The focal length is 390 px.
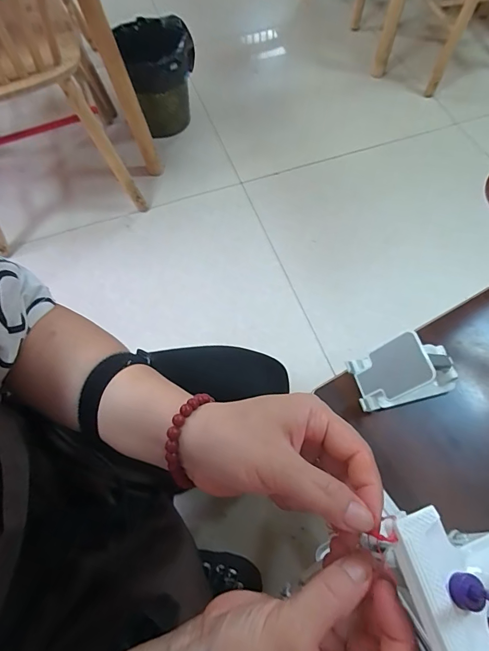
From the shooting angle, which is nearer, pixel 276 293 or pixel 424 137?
pixel 276 293

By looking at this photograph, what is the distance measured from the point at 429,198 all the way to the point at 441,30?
0.953 m

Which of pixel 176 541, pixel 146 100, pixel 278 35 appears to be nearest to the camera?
pixel 176 541

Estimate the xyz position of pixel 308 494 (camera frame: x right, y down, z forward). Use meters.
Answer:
(0.035, 0.092, 0.210)

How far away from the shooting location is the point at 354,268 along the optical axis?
1.079 m

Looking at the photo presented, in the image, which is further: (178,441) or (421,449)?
(421,449)

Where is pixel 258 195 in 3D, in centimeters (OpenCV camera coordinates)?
(4.3, -40.7, 121.1)

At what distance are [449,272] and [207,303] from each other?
2.166 ft

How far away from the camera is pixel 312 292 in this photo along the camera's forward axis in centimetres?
103.8

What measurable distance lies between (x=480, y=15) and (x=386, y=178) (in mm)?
1145

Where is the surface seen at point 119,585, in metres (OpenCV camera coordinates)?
(-0.132, 0.275, 0.410)

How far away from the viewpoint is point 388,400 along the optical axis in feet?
1.494

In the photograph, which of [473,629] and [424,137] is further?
[424,137]

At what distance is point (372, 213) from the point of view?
1.150 m

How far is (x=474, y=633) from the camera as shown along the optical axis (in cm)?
18.8

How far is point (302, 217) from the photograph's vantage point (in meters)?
1.186

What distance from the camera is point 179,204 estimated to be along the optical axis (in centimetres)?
120.1

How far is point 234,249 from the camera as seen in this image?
1.100 meters

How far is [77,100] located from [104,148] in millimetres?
128

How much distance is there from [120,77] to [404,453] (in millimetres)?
1111

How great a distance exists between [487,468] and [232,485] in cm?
38.0

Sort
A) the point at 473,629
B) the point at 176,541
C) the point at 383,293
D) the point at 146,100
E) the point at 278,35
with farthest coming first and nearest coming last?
the point at 278,35 → the point at 146,100 → the point at 383,293 → the point at 176,541 → the point at 473,629

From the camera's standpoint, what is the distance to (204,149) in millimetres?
1401
